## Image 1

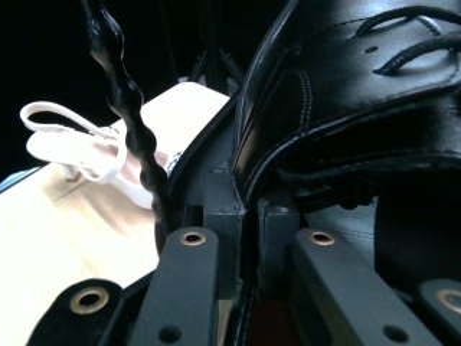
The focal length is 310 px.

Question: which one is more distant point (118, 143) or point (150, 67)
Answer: Point (150, 67) sits farther back.

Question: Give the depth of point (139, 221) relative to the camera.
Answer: 34.3 centimetres.

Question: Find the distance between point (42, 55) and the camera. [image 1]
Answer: I'd say 83.7 centimetres.

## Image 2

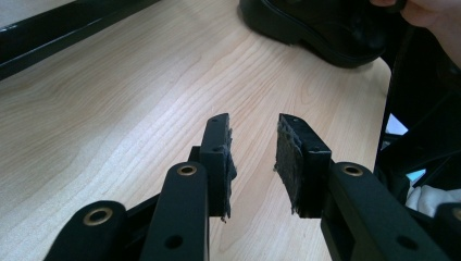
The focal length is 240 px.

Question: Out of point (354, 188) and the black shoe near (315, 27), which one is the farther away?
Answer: The black shoe near (315, 27) is further.

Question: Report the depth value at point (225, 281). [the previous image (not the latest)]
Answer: Depth: 8.5 centimetres.

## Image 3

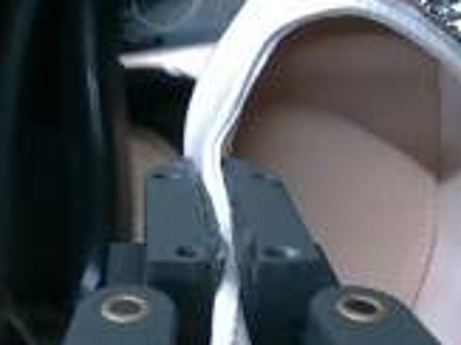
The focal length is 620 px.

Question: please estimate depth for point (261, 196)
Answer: It's 10.3 centimetres away.

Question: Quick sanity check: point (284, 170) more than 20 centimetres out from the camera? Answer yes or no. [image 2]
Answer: no

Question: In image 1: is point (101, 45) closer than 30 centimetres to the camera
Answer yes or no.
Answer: yes

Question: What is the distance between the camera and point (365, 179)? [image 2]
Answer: 6.8 centimetres from the camera.

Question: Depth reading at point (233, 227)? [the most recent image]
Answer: I'd say 9.5 centimetres.

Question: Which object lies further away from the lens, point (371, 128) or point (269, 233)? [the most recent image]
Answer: That's point (371, 128).

